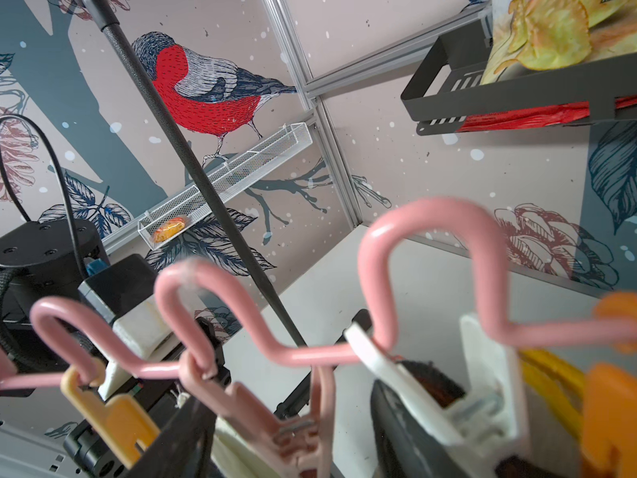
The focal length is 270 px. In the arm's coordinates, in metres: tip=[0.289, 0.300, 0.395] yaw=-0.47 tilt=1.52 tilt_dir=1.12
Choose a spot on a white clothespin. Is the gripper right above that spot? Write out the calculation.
White clothespin: at (501, 429)
Where the gripper would land: (293, 389)
Offset right in the picture ~ 0.056 m
Offset up in the picture ~ -0.018 m
Picture right, in the arm's axes = (cos(yaw), sin(yaw)) = (cos(-0.47), sin(-0.47)) = (0.892, -0.453)
Picture up, in the arm's axes = (-sin(yaw), cos(yaw)) = (0.453, 0.892)
Move = offset right * picture right + offset up * picture up = 0.056 * (0.892, -0.453) + (-0.018) * (0.453, 0.892) = (0.042, -0.041) m
Goal = tip + move = (0.289, 0.300) + (0.042, -0.041) = (0.331, 0.259) m
Length of the move = sqrt(0.042**2 + (-0.041)**2) = 0.059 m
Lined up (within 0.02 m)? 0.059 >= 0.02, so no
